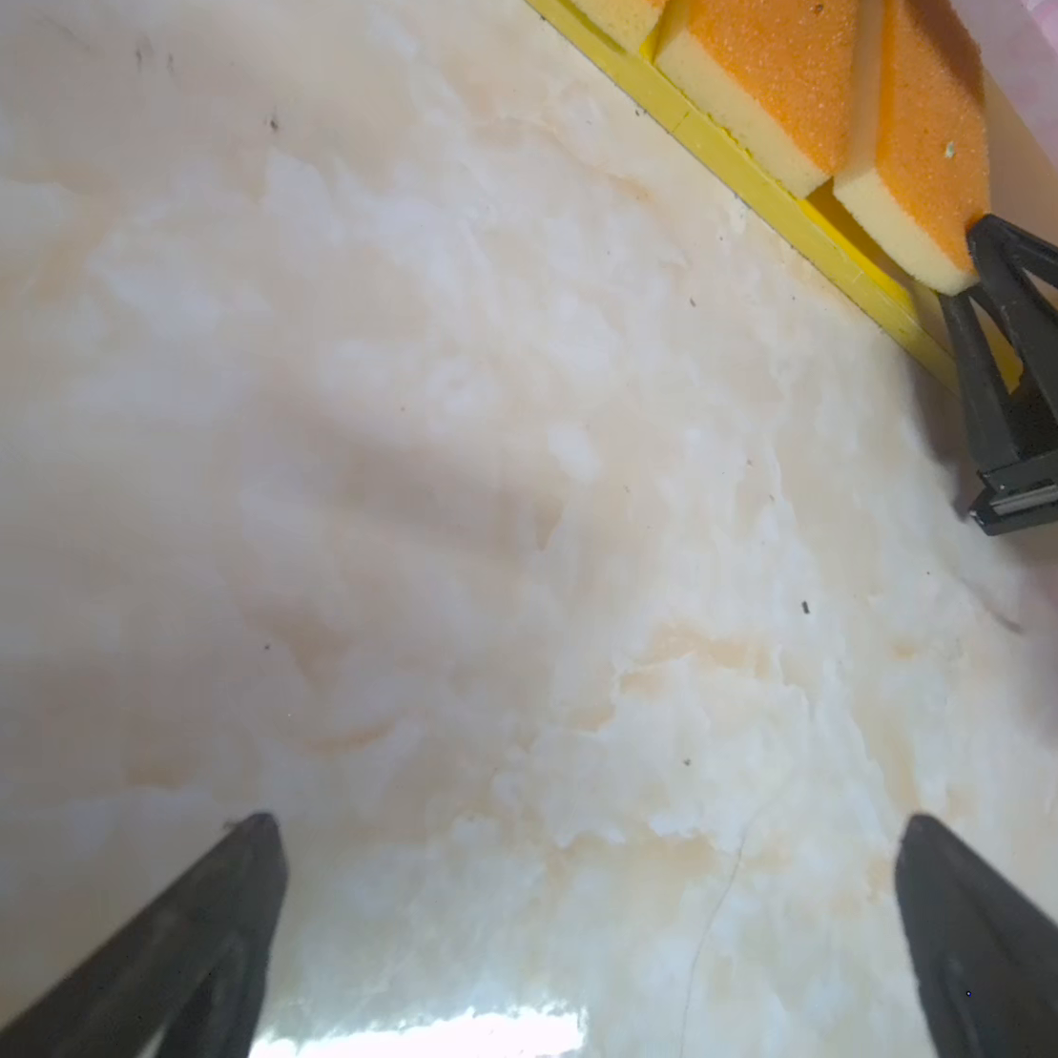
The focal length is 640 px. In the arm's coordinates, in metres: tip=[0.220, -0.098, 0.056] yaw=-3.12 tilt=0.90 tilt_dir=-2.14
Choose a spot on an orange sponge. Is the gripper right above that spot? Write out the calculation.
Orange sponge: at (757, 30)
Where the gripper would land: (439, 796)
Error right in the image: about 0.076 m
Error up in the image: about 0.200 m
Image right, in the arm's axes = (cos(yaw), sin(yaw)) = (cos(-3.12), sin(-3.12)) = (-1.000, -0.022)
Image up, in the arm's axes = (-sin(yaw), cos(yaw)) = (0.022, -1.000)
Move = error right * image right + error up * image up = 0.076 * (-1.000, -0.022) + 0.200 * (0.022, -1.000) = (-0.072, -0.202) m
Goal = tip + move = (0.220, -0.098) + (-0.072, -0.202) = (0.148, -0.300) m
Length of the move = sqrt((-0.072)^2 + (-0.202)^2) = 0.214 m
Lined up (within 0.02 m)? 0.214 >= 0.02, so no
